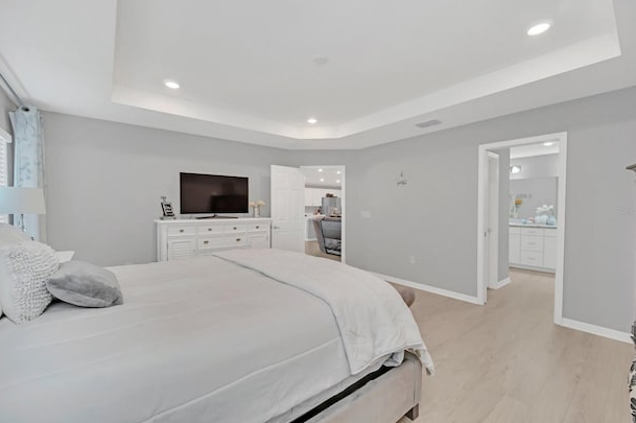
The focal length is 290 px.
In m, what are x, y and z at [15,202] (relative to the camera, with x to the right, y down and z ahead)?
(-2.39, -0.07, 2.29)

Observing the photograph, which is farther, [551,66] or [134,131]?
[134,131]

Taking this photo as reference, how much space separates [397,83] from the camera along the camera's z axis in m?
3.19

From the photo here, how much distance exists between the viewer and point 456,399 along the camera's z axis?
195 centimetres

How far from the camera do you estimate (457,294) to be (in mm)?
4081

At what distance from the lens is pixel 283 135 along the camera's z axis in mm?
4722

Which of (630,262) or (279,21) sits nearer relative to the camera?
(279,21)

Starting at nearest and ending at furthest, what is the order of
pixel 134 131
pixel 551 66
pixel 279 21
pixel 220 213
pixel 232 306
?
pixel 232 306 < pixel 279 21 < pixel 551 66 < pixel 134 131 < pixel 220 213

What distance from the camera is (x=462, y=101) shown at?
3187 millimetres

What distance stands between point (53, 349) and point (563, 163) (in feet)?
14.2

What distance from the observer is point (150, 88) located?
334 centimetres

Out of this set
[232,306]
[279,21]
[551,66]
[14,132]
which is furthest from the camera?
[14,132]

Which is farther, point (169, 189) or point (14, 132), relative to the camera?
point (169, 189)

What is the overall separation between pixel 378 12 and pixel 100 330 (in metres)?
2.46

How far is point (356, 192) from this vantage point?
5633mm

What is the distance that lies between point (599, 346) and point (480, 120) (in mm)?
2778

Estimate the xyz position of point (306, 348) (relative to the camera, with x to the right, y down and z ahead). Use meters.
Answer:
(-0.05, 0.62, 1.30)

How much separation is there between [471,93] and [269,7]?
2.30 metres

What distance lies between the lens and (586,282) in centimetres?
301

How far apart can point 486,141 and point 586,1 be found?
2.00m

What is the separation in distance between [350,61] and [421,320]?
286 centimetres

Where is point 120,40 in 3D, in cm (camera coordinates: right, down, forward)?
(-163, -142, 239)

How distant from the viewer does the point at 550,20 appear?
2.11 m
